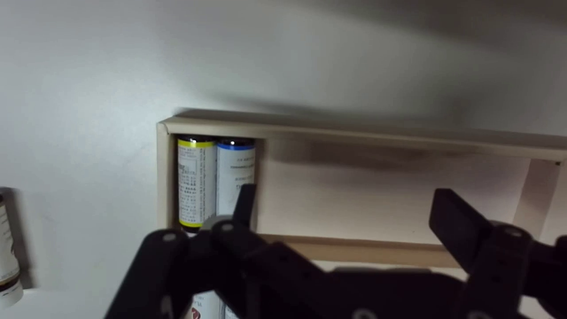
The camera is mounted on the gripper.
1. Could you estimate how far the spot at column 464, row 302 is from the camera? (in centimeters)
7.4 cm
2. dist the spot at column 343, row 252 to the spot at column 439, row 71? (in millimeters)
141 mm
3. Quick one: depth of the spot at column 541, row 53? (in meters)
0.212 m
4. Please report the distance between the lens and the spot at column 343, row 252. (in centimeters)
23.9 cm
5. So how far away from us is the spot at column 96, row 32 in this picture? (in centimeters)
19.7 cm
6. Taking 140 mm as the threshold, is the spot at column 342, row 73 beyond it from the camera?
yes
